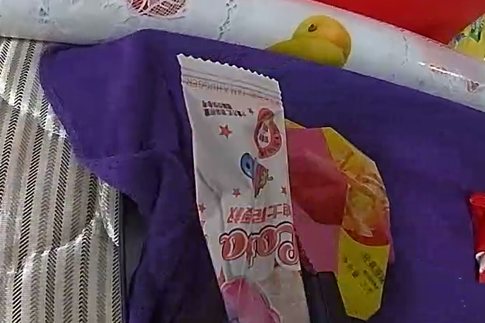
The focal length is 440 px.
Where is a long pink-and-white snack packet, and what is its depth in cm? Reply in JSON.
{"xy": [235, 108], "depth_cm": 10.6}
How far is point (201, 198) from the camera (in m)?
0.10
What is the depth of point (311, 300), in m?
0.10
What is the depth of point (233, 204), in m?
0.10
